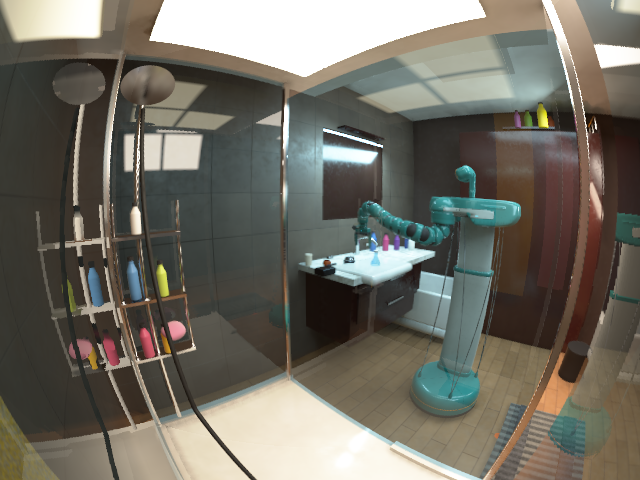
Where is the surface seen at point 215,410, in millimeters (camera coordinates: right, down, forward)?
(-681, 1111, 1378)

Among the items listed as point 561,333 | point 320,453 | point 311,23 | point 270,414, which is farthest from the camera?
point 270,414

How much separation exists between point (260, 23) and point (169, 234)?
0.996m

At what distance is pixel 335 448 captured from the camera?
1146 millimetres

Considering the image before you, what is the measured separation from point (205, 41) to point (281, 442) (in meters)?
2.088

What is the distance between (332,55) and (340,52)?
0.050 m

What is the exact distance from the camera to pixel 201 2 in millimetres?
604

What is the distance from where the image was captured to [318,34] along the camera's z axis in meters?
0.908

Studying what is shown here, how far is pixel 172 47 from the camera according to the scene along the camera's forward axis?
2.912ft

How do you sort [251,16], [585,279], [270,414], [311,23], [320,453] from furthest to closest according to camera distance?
1. [585,279]
2. [270,414]
3. [320,453]
4. [311,23]
5. [251,16]

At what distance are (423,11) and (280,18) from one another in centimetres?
55.5

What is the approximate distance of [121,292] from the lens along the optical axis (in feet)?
3.114

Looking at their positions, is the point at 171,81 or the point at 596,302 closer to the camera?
the point at 171,81

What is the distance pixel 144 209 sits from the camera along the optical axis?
0.795 m

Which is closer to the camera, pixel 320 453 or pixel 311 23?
pixel 311 23

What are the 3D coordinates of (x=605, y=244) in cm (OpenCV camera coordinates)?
(304.4, 4.8, 162.0)

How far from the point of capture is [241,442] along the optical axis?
114.8cm

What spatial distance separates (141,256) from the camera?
1.000 m

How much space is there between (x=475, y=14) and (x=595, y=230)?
2.379 m

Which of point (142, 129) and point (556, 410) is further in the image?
point (556, 410)

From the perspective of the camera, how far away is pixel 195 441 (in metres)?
1.089

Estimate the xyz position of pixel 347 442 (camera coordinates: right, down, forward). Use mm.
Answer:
(156, 1152, 1189)

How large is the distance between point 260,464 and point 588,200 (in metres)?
1.784
